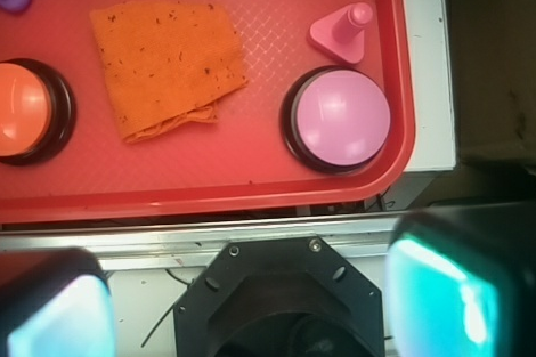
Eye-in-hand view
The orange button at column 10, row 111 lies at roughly 259mm from the camera.
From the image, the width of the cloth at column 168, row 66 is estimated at 111mm.
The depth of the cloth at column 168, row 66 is 294mm.
